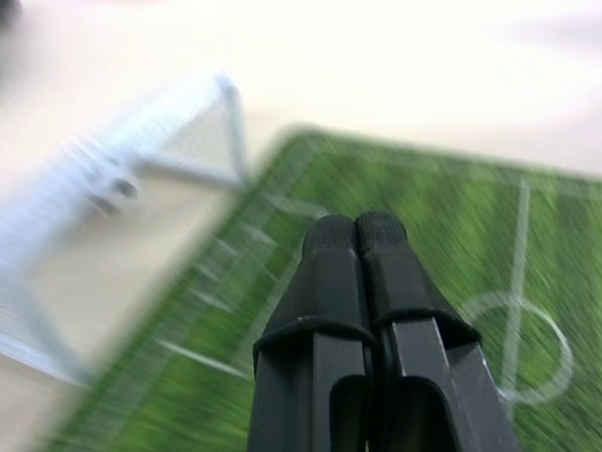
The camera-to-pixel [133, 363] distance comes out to 15 cm.
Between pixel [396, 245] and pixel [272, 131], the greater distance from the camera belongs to pixel [272, 131].
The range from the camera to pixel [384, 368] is 6 cm.
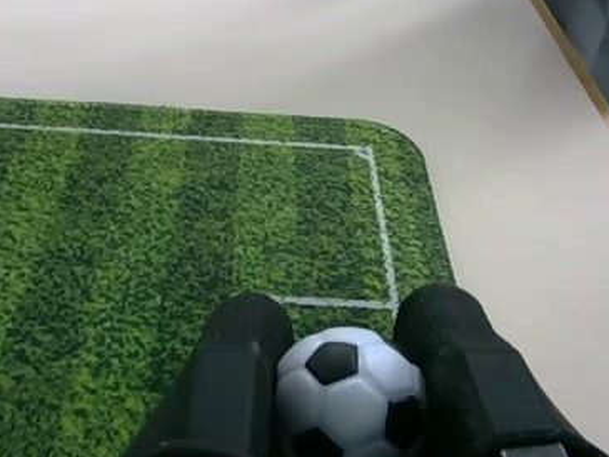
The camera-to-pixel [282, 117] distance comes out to 17 cm.
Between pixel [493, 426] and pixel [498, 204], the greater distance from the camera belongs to pixel [498, 204].
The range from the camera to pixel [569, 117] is 18 cm.
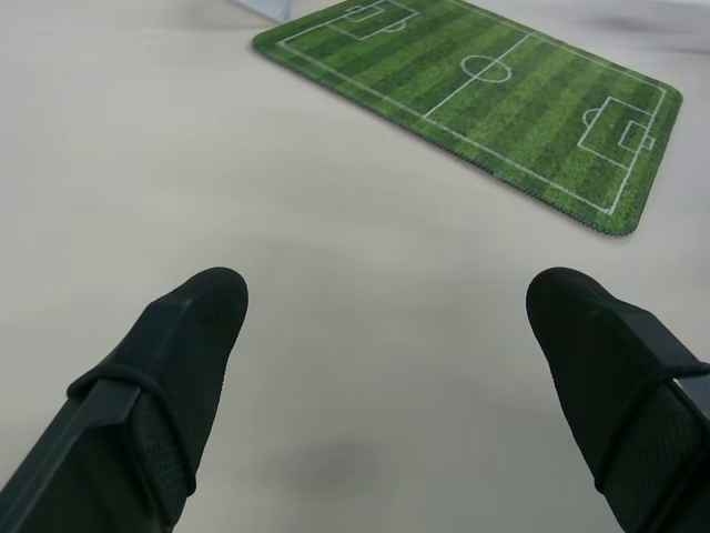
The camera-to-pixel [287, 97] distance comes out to 22 cm.
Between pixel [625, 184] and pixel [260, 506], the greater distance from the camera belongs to pixel [625, 184].
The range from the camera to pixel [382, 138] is 21 cm.
